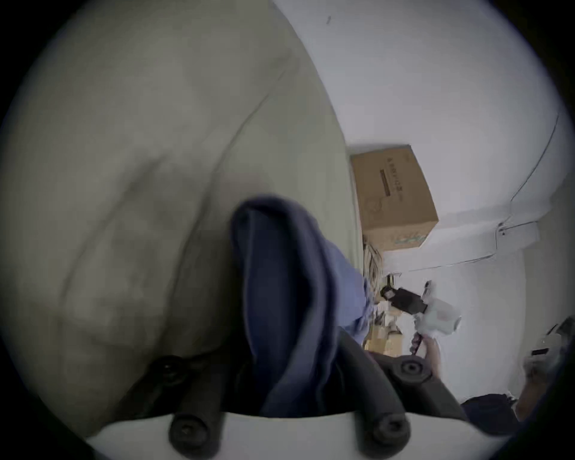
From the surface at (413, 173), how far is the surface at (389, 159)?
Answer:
~197 mm
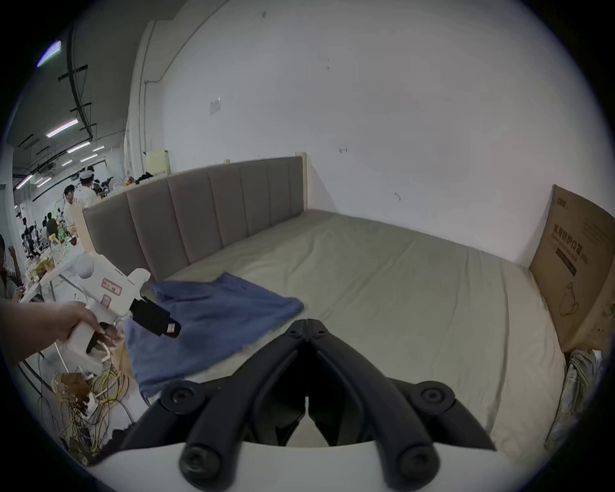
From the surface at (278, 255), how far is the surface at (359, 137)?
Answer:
~759 mm
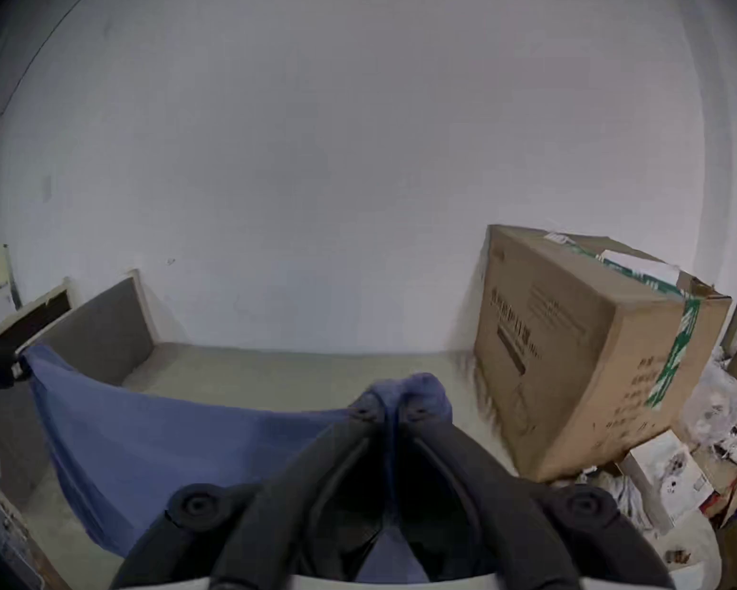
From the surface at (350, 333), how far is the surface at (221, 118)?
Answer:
~937 mm
